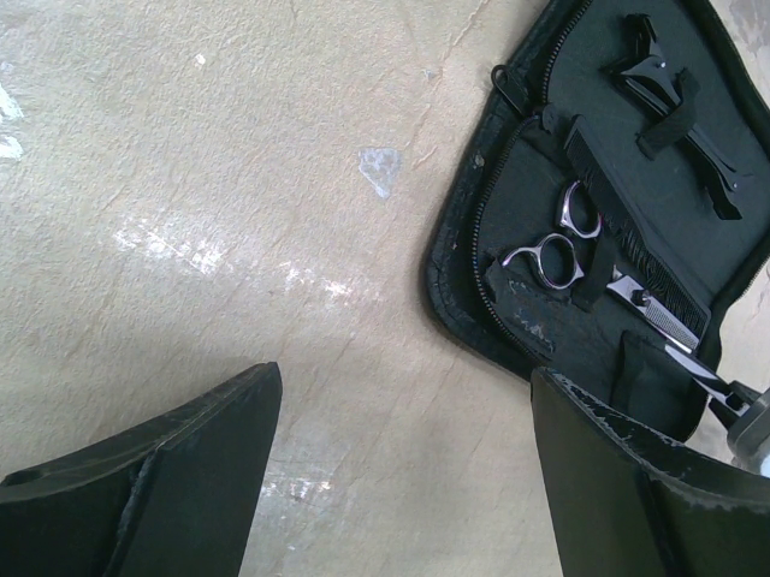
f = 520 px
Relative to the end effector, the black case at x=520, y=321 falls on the right.
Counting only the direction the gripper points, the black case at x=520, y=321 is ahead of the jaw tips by 2.0 in.
